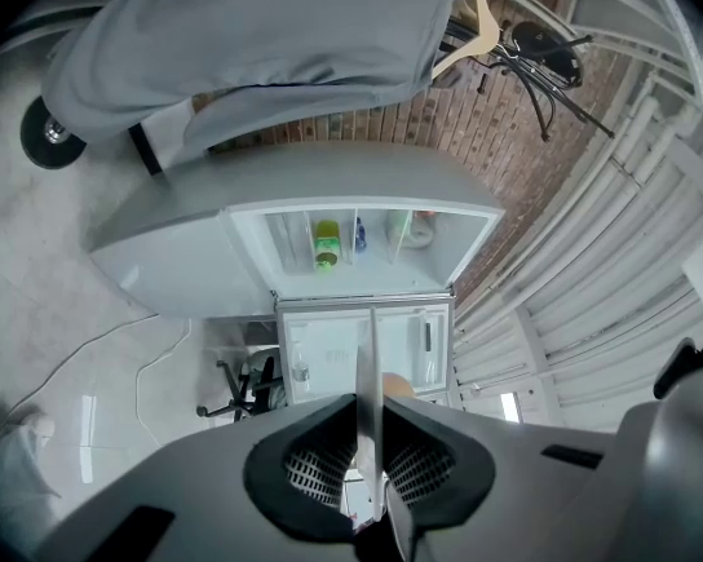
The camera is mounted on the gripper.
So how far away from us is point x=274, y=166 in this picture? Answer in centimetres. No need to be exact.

About 61cm.

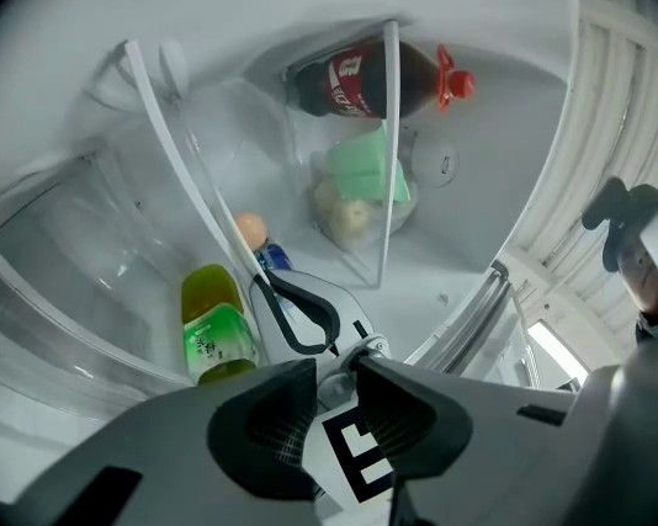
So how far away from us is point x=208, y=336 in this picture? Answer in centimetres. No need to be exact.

About 25cm.

